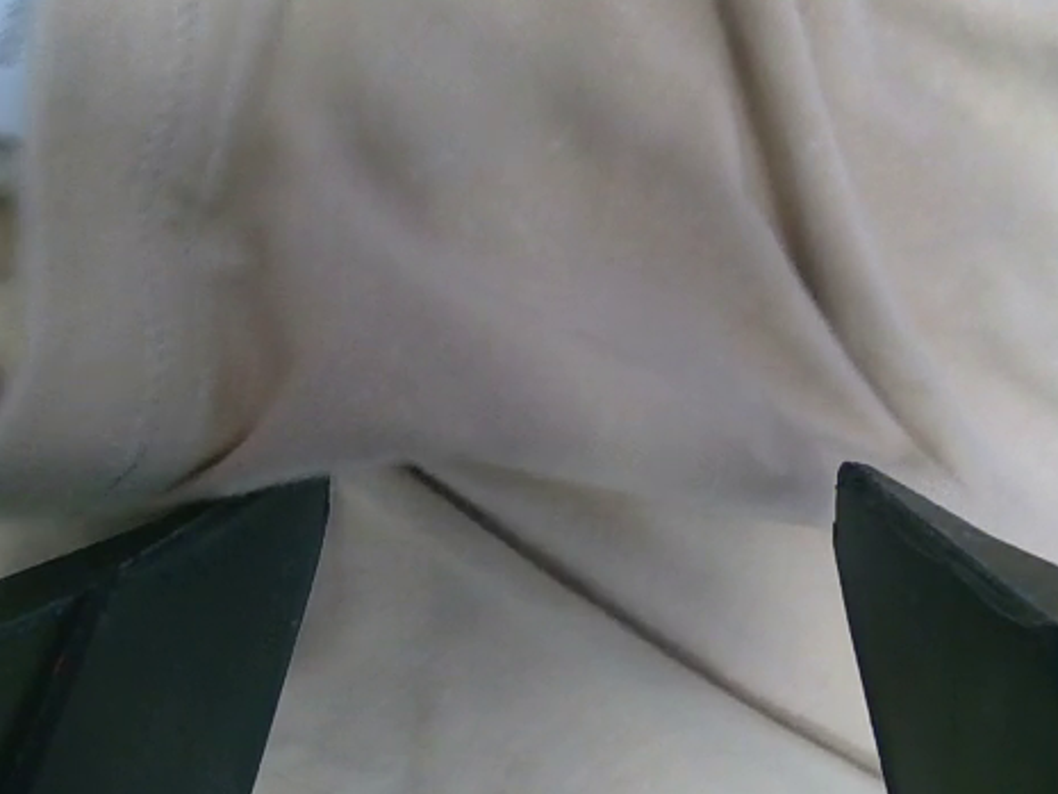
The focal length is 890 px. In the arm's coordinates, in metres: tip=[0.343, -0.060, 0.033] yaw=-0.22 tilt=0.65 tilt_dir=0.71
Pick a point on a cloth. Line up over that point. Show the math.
Cloth: pixel (626, 174)
Spot straight below the gripper: (546, 444)
Offset right in the picture ≈ 0.018 m
Offset up in the picture ≈ 0.046 m
Picture right, in the arm's axes = (cos(yaw), sin(yaw)) = (cos(-0.22), sin(-0.22)) = (0.976, -0.218)
Picture up, in the arm's axes = (-sin(yaw), cos(yaw)) = (0.218, 0.976)
Move = offset right × picture right + offset up × picture up = 0.018 × (0.976, -0.218) + 0.046 × (0.218, 0.976) = (0.028, 0.041) m
Target = tip + move = (0.343, -0.060) + (0.028, 0.041) = (0.371, -0.019) m
Distance to move = √(0.028² + 0.041²) = 0.050 m
Lined up to begin with (within 0.02 m)? 0.050 ≥ 0.02, so no
